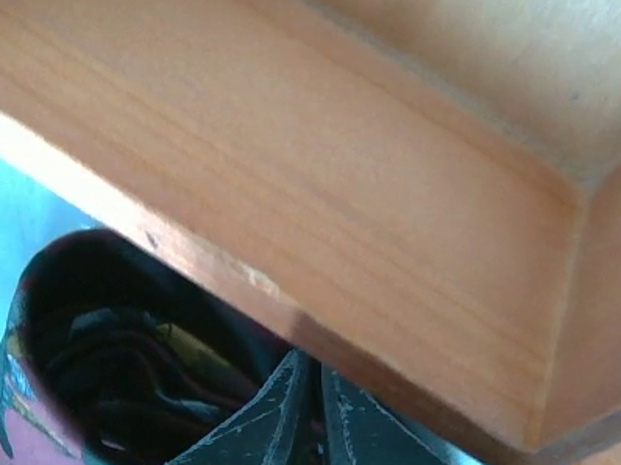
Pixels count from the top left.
Can you tell if the point at <297, 81> is closer to the camera than the point at <5, 205>? True or false? true
Quick check: how far is the point at <423, 128> from the point at <356, 462> in mm? roughly 45mm
Tell me the distance between the point at <95, 208> and the point at <297, 81>. (Unit: mm) roughly 30mm
Quick one: depth of the point at <423, 128> in mm? roughly 81mm
Length of the straight line joining the point at <379, 94> and the point at <378, 231> in mm? roughly 24mm
How far is the point at <378, 231> from me, looking through this camera in mm? roughly 67mm
whether the point at <95, 208> is farther from the viewer than the point at <379, 94>
True or false? false
How far away from the viewer does the point at <356, 462> sit in mm? roughly 80mm
